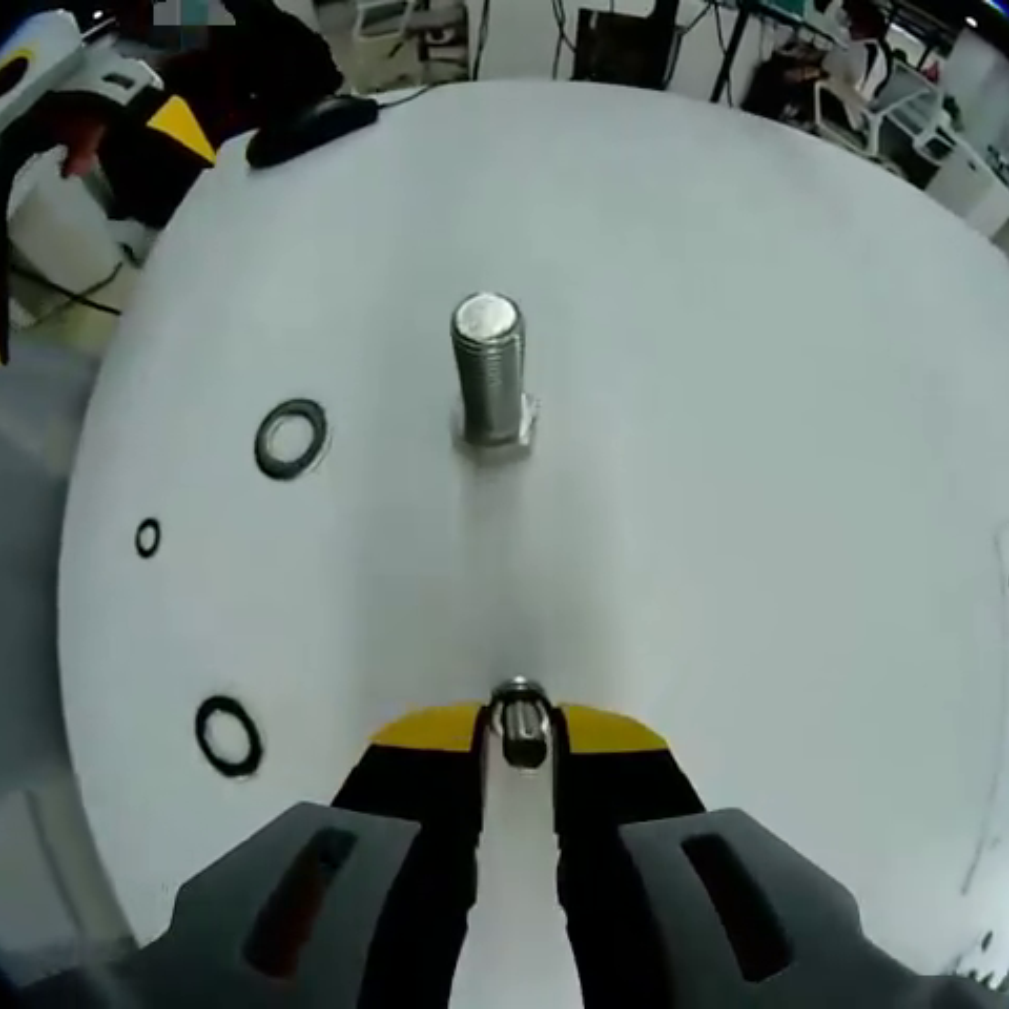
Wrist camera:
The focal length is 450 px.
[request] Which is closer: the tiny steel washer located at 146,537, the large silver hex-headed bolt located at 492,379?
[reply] the large silver hex-headed bolt
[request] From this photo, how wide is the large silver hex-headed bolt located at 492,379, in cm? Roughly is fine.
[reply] 2 cm
